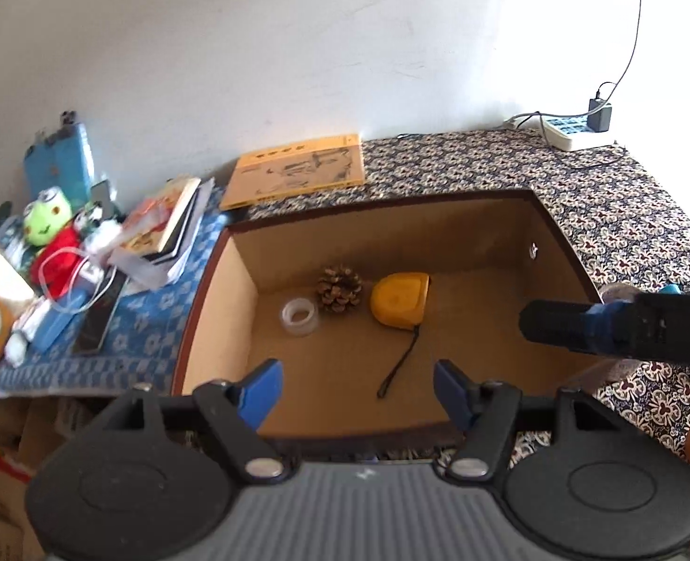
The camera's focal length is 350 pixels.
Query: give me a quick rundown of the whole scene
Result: A gripper is held over an open brown box with a few small items in it, set against a plain pale wall. The left side is cluttered with toys, books and a phone, and there's a cable running along the right side.
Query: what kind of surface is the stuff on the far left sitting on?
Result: It's sitting on a blue and white patterned cloth.
Query: depth of the brown pine cone near (338, 289)
Result: Approximately 35.1 cm.
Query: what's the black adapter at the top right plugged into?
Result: It's plugged into a white power strip.
Query: Next: the flowery dark cloth near (630, 212) or the flat yellow booklet near (296, 169), which is closer to the camera?
Result: The flowery dark cloth.
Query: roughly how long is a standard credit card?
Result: About 8.6 cm
